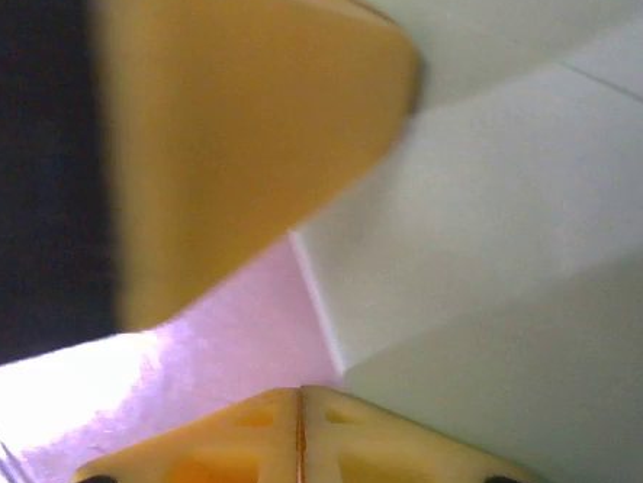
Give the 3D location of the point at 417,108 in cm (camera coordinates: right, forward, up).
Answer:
(1.2, 7.1, 1.7)

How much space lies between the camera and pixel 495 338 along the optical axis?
0.074 metres

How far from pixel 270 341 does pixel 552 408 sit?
4.8 centimetres

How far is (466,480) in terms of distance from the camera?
0.066 metres

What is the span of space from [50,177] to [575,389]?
0.204ft

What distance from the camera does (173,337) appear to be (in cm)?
12.3

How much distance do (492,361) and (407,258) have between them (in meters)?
0.017

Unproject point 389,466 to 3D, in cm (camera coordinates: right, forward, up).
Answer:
(0.9, 7.4, -2.9)

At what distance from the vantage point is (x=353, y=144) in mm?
65

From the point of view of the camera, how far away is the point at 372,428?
0.077 metres

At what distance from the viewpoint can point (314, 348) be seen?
0.315 feet

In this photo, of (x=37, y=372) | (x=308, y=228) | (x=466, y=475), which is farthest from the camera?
(x=37, y=372)

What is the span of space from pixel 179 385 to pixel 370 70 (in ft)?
0.300

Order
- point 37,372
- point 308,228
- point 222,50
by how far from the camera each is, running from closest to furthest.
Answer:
point 222,50 → point 308,228 → point 37,372

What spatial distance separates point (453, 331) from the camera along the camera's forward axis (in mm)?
78

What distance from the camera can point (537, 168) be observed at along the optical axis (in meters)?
0.064

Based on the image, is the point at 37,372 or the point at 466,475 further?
the point at 37,372

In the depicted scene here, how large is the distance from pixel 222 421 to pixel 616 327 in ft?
0.166

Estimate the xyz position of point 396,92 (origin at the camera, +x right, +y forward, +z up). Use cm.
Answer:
(0.9, 6.8, 1.8)

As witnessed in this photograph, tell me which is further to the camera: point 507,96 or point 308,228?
point 308,228

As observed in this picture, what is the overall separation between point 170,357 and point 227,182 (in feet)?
0.278

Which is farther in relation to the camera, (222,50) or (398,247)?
(398,247)

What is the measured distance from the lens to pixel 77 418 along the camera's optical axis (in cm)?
17.3
